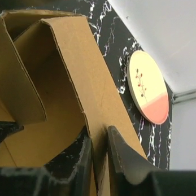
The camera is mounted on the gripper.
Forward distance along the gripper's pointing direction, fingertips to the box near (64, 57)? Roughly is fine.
Approx. 1 centimetre
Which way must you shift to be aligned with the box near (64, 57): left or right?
Left
